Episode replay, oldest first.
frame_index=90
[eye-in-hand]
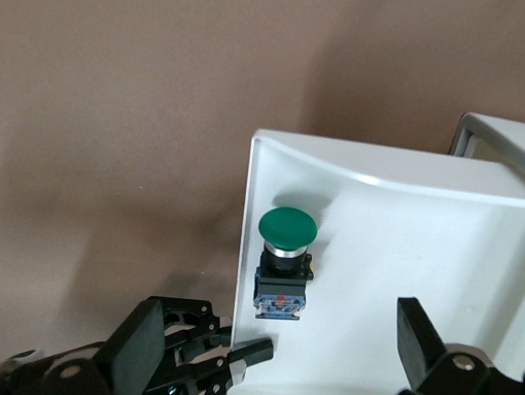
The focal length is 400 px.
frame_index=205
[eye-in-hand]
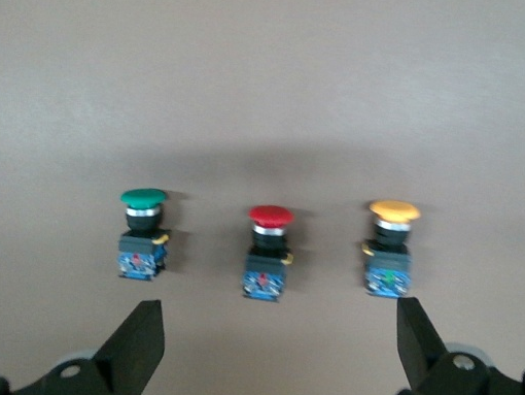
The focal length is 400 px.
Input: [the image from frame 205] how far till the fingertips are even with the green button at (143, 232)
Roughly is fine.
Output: About 19 centimeters along the axis.
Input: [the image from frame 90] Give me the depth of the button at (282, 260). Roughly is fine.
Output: About 25 centimeters from the camera.
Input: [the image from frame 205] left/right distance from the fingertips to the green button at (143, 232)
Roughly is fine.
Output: 13 centimeters to the left, approximately.
